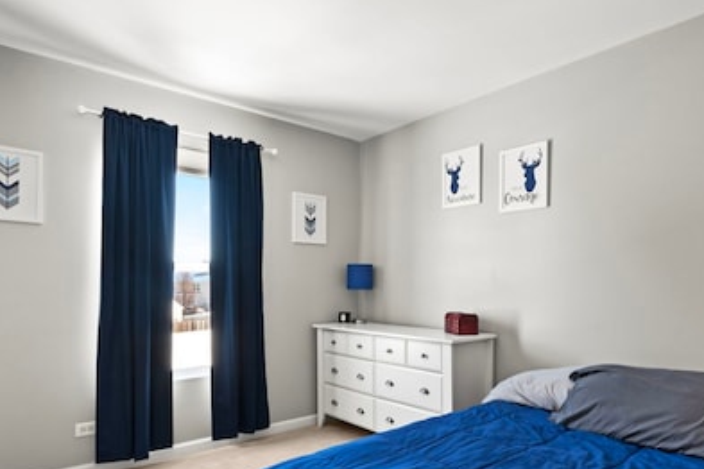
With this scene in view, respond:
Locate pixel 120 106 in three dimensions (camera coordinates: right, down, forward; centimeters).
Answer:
(-150, -81, 330)

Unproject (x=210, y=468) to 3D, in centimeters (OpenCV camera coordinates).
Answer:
(-93, 154, 306)

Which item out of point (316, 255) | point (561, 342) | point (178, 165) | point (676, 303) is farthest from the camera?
point (316, 255)

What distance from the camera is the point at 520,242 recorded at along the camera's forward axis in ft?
10.7

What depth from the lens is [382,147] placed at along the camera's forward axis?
14.4 feet

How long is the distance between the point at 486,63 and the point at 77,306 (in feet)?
9.63

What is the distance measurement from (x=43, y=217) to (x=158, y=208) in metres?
0.65

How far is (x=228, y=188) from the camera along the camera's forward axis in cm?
365

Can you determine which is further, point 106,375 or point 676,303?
point 106,375

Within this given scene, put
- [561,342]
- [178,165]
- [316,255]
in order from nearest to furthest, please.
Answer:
[561,342]
[178,165]
[316,255]

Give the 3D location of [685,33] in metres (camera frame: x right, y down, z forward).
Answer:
(1.72, -1.02, 2.62)

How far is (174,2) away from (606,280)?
2720 millimetres

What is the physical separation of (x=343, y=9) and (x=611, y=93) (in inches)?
62.8

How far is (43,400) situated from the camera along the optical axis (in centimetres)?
283

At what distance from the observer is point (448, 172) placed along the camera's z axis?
376 centimetres

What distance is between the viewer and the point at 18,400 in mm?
2755

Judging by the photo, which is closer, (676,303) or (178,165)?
(676,303)

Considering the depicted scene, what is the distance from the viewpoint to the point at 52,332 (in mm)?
2908

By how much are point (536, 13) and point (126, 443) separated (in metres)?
3.40

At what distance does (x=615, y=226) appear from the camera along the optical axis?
2.79 metres

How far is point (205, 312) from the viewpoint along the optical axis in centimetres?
359

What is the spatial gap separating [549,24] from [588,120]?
2.07 ft

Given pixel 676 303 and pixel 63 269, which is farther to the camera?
pixel 63 269
